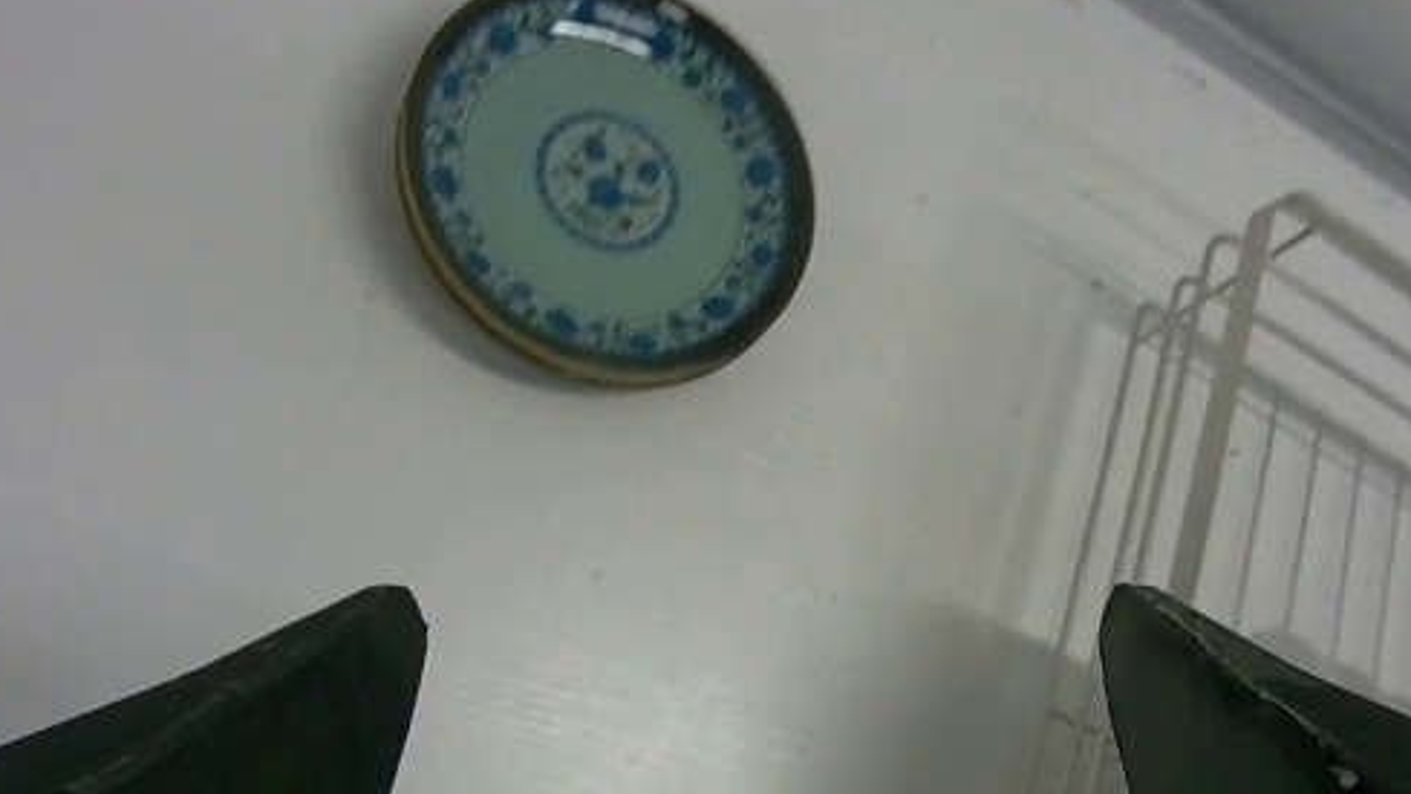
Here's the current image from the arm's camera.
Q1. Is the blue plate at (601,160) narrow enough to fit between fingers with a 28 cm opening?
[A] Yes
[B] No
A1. [A] Yes

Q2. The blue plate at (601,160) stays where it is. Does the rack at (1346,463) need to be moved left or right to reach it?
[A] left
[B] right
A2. [A] left

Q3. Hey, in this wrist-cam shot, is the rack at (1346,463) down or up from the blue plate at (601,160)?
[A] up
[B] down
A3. [B] down

